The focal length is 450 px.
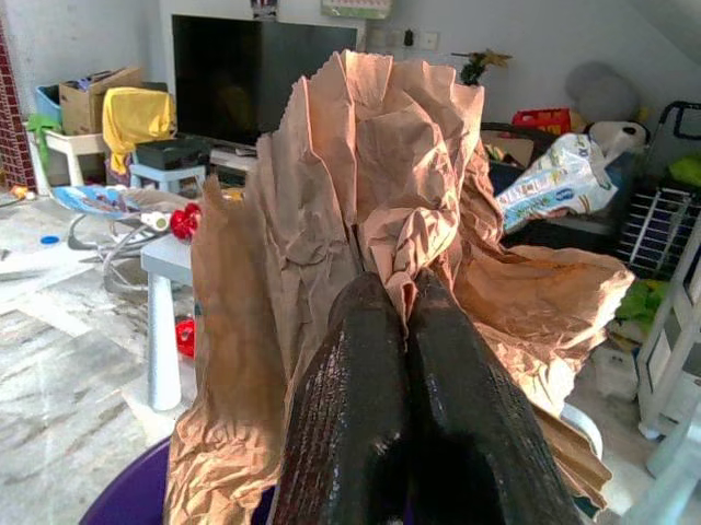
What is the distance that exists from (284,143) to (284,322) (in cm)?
4.9

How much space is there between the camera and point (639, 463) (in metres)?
1.18

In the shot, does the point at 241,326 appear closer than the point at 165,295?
Yes

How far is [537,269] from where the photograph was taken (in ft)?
0.40

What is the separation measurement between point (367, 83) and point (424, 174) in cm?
3.3

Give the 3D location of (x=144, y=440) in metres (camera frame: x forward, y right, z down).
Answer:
(1.095, -0.515, 0.452)

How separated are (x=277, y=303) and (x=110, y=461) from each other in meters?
1.16

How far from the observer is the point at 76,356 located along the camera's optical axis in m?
1.33

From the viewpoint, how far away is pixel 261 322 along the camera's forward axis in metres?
0.13

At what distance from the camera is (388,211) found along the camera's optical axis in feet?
0.35

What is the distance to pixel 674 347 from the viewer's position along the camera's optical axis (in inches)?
47.37

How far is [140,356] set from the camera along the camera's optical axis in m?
1.35

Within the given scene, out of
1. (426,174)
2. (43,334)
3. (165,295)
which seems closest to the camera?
(426,174)

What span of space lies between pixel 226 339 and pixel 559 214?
55.32 inches

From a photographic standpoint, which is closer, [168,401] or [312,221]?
[312,221]

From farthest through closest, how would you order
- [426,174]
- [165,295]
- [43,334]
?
1. [43,334]
2. [165,295]
3. [426,174]

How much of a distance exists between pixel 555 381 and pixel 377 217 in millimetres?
66

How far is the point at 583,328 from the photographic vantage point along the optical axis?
11.4cm

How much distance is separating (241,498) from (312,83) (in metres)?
0.11

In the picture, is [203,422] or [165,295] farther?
[165,295]

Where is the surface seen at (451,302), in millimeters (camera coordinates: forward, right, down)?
(77, 17, 8)

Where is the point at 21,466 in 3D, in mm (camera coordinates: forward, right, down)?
(1009, -752, 474)

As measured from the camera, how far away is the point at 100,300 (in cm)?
159.2
